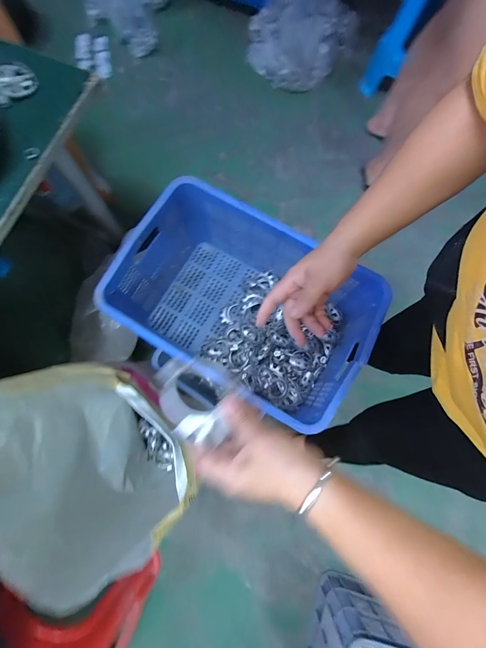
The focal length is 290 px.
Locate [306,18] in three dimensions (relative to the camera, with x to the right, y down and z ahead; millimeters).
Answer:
(235, -1135, 1092)

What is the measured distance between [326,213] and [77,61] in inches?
56.29

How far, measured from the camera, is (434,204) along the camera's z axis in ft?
1.072

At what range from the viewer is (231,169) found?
51.86 inches

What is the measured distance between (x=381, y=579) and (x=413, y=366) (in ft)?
1.998

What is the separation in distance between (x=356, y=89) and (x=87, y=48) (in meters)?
1.317

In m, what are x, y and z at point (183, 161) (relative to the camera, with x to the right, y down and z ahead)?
(-0.283, -0.776, 1.407)

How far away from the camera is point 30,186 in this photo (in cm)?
48.7

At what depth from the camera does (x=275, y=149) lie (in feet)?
4.388

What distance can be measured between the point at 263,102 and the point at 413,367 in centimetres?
130.0

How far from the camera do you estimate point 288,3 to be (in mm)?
1125

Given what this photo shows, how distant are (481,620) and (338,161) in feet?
4.594

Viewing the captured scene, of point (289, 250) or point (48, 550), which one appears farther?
point (289, 250)

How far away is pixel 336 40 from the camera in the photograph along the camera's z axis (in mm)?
1187

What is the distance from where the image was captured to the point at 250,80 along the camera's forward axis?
1.349 metres

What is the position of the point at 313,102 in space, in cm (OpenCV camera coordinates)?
(31.0, -98.0, 130.0)

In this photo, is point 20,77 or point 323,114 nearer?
point 20,77

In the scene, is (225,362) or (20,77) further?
(225,362)

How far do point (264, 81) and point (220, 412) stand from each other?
1.598 m

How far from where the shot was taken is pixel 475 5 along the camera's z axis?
26.73 inches

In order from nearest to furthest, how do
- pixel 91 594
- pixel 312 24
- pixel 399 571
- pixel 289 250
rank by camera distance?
1. pixel 399 571
2. pixel 91 594
3. pixel 289 250
4. pixel 312 24

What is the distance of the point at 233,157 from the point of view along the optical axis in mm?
1343

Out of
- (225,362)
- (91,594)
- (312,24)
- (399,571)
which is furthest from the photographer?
(312,24)
